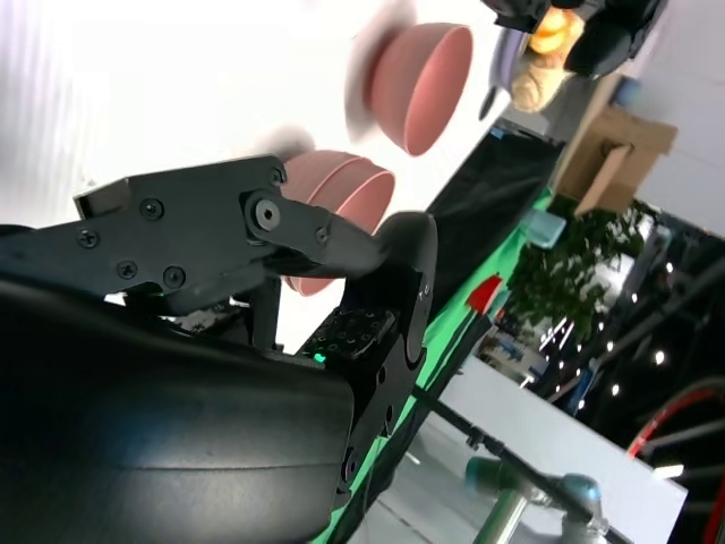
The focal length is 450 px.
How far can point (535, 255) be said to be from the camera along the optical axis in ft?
10.538

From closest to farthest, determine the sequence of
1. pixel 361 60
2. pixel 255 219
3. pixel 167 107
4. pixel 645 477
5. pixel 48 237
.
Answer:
pixel 48 237, pixel 255 219, pixel 167 107, pixel 361 60, pixel 645 477

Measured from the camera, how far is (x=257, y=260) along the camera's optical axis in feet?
0.293

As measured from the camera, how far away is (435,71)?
1.413ft

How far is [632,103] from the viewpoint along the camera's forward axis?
1841 millimetres

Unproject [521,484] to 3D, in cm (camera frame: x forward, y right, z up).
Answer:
(121.8, 42.9, -57.4)

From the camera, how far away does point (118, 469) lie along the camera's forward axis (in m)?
0.056

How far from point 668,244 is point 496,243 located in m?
4.432

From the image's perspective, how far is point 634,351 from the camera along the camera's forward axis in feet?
14.749

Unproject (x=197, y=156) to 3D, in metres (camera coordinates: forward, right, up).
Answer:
(0.278, -0.105, 0.074)

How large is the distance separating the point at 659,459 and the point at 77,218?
496.3cm

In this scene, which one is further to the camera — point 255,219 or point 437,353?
point 437,353

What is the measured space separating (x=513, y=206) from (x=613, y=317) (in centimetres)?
424.3

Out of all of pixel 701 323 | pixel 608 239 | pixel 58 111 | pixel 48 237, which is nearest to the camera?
pixel 48 237

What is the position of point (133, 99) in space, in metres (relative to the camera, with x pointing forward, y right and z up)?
(0.223, -0.117, 0.089)

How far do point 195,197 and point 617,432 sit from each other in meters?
5.400

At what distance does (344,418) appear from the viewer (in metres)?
0.086

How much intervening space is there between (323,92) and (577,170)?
5.701ft

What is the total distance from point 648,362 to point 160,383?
5324 mm

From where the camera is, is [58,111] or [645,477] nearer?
[58,111]

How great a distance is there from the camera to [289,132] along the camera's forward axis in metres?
0.344

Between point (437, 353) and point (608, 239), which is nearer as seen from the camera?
point (437, 353)

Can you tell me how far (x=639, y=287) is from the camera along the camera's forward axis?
449.4 centimetres
